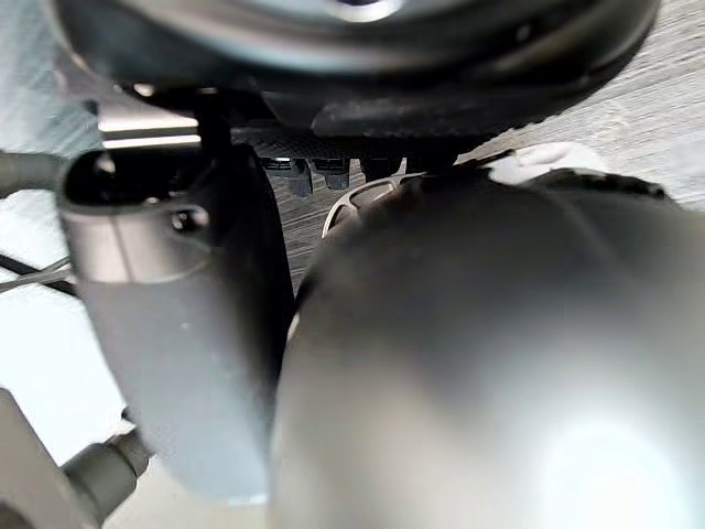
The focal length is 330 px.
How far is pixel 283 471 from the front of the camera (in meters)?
0.061

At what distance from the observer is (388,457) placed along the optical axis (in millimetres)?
50

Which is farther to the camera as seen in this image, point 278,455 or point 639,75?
point 639,75

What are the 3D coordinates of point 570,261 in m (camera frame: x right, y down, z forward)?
(0.036, -0.001, 0.057)

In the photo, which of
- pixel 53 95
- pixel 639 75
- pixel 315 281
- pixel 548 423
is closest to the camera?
pixel 548 423

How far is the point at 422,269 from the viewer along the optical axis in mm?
68

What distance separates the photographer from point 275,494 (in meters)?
0.062

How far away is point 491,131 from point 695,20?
597 millimetres

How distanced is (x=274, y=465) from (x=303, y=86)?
0.221ft

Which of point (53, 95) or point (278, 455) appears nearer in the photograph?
point (278, 455)

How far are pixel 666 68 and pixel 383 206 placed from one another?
58.1 centimetres

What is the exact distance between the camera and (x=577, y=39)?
45 mm

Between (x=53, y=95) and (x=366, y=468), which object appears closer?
(x=366, y=468)

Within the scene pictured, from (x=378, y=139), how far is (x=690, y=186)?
0.611 meters

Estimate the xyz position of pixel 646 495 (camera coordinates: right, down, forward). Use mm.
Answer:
(35, 27, 39)

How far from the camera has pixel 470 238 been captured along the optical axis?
0.069m

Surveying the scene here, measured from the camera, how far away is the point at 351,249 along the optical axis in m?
0.081

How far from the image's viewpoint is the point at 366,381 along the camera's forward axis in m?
0.057

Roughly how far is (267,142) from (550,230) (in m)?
0.062

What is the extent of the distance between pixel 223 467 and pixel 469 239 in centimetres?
6.9

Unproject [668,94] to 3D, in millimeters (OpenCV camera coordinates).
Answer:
(416, -235, 434)

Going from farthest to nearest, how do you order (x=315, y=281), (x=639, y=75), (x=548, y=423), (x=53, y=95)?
(x=53, y=95) → (x=639, y=75) → (x=315, y=281) → (x=548, y=423)

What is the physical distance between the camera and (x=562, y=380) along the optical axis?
4.8 centimetres
